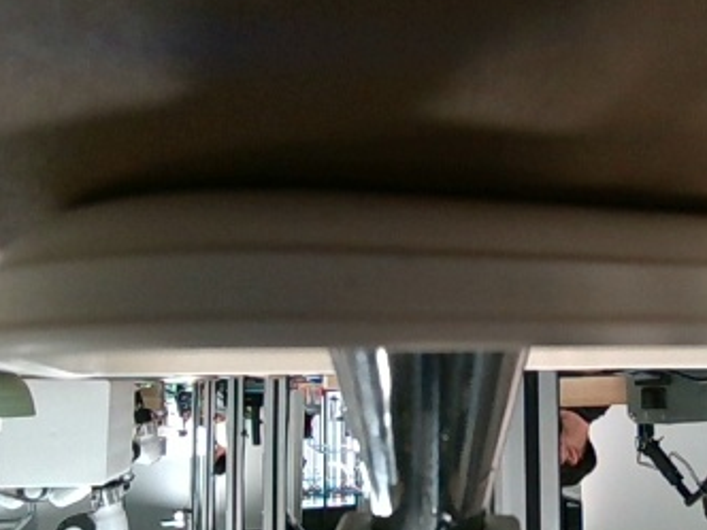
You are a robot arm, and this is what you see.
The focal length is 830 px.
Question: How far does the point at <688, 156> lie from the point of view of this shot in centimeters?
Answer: 7.2 centimeters

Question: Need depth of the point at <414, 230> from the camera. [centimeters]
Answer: 6.9 centimeters

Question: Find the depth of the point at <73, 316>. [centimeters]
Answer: 6.9 centimeters

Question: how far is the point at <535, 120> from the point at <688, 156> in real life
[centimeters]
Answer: 1.8 centimeters

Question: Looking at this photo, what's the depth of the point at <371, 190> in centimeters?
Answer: 8.4 centimeters

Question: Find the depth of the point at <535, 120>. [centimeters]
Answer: 6.4 centimeters

